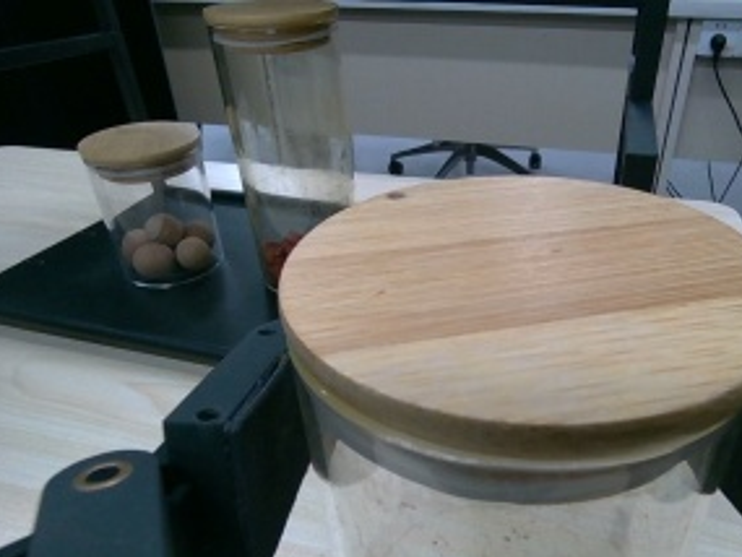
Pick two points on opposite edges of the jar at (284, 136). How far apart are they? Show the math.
Actual size ~ 6.1 cm
Edges: (236, 148), (345, 123)
Size in the image = sqrt((345 - 236)**2 + (148 - 123)**2) = 112 px
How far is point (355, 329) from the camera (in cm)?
6.1
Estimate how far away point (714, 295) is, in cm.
6.7
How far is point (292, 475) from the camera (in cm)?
8.4
